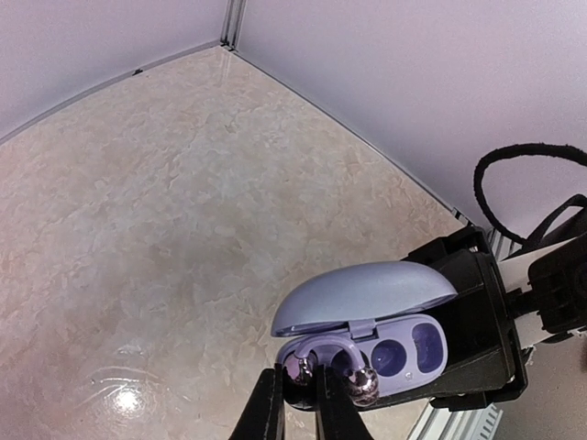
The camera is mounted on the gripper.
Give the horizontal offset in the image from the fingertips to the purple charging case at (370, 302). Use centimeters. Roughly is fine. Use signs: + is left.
-2

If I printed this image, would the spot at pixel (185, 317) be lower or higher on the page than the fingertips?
higher

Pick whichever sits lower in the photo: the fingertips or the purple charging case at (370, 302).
the fingertips

